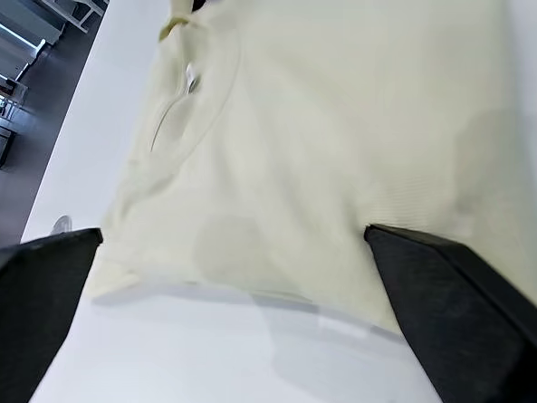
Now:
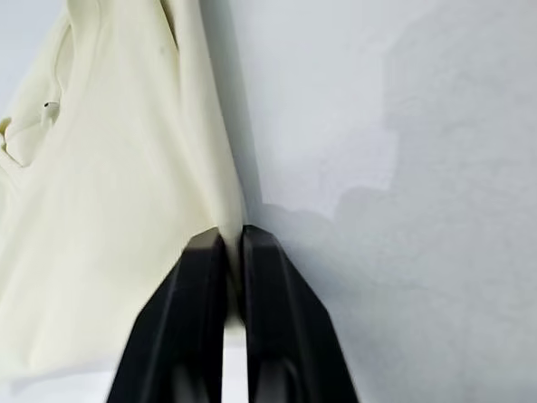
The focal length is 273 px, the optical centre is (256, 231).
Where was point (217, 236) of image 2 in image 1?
moved
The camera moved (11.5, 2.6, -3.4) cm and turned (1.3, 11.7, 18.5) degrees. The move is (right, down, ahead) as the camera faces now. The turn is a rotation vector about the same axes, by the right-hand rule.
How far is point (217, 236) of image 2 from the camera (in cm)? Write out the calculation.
Match in image 1: it moved, so can't triangulate
Depth by eye ≈ 8.3 cm
